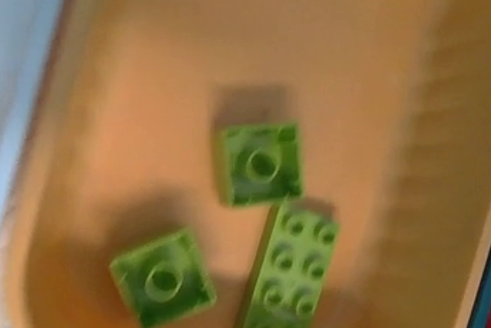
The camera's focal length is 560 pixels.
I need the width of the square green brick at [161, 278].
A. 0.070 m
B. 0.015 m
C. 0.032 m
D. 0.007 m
C. 0.032 m
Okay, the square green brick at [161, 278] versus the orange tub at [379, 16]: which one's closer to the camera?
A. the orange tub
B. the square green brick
B. the square green brick
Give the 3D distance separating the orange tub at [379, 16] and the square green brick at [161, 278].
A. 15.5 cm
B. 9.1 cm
A. 15.5 cm
